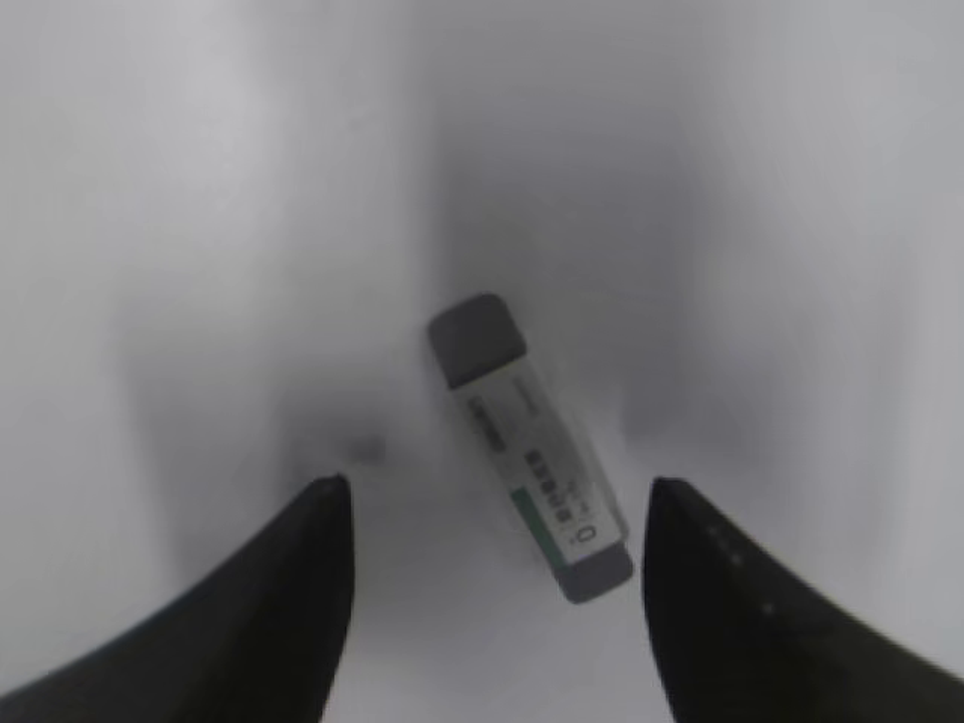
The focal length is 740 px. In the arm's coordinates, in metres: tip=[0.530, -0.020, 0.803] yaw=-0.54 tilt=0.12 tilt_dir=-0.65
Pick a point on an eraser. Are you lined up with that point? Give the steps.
Eraser: pixel (529, 446)
Where the gripper would land: (483, 467)
Offset right in the picture ≈ 0.009 m
Offset up in the picture ≈ 0.004 m
Picture right, in the arm's axes = (cos(yaw), sin(yaw)) = (cos(-0.54), sin(-0.54)) = (0.858, -0.514)
Picture up, in the arm's axes = (-sin(yaw), cos(yaw)) = (0.514, 0.858)
Move = offset right · picture right + offset up · picture up = 0.009 · (0.858, -0.514) + 0.004 · (0.514, 0.858) = (0.010, -0.001) m
Target = tip + move = (0.530, -0.020) + (0.010, -0.001) = (0.540, -0.021) m
Distance to move = √(0.010² + (-0.001)²) = 0.010 m
Lined up (within 0.02 m)? 0.010 < 0.02, so yes
